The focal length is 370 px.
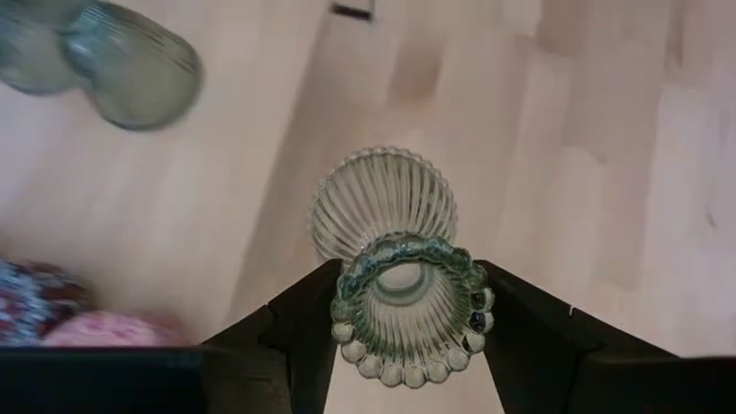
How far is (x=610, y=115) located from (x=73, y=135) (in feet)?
1.539

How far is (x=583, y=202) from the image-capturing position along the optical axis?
372 millimetres

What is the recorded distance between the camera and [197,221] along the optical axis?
0.218 m

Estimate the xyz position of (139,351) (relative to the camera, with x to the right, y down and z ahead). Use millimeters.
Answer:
(-22, 13, 35)

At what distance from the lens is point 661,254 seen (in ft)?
1.190

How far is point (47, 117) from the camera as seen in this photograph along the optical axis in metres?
0.228

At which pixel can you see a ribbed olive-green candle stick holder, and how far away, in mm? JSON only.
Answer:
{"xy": [391, 259], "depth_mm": 86}

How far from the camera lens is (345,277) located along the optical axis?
3.39 inches

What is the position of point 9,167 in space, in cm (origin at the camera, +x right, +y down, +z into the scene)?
(-21.8, -2.6, 22.2)

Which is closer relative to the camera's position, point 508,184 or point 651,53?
point 508,184

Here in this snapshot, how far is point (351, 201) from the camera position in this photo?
0.140m

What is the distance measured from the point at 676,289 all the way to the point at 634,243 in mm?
57

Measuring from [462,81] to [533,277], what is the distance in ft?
0.704

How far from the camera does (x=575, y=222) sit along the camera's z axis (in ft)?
1.208

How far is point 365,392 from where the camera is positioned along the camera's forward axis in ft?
1.103

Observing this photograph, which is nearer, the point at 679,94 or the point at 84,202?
the point at 84,202

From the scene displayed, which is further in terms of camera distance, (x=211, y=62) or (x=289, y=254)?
(x=289, y=254)

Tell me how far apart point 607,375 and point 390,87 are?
1.230 ft
